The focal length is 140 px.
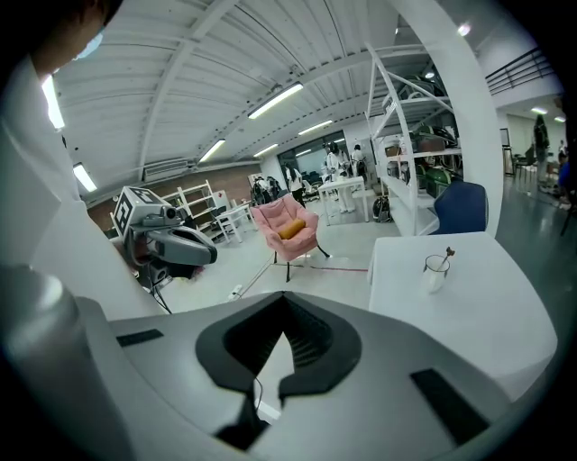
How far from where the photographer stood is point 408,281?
0.36 metres

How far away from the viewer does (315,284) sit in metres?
1.36

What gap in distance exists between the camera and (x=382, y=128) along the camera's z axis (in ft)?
4.21

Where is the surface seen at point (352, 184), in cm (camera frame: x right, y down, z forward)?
(110.7, -73.3, 212.4)

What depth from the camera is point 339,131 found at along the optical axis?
442.6cm

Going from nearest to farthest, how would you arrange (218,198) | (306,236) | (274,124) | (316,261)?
(306,236)
(316,261)
(274,124)
(218,198)

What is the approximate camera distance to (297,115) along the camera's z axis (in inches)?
134.04

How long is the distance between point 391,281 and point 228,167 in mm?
6102

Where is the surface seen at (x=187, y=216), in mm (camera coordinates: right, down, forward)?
(-2880, -315, 3450)

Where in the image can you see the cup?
(436, 273)

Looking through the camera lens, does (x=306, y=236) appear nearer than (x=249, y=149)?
Yes

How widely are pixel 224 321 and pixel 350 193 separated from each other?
3254 millimetres

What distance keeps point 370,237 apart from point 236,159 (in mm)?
5551

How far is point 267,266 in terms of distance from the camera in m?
1.96

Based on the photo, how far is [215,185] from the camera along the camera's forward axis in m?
4.80

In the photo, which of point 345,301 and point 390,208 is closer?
point 345,301

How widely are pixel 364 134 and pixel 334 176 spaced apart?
10.927ft

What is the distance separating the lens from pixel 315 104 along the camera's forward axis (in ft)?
9.74
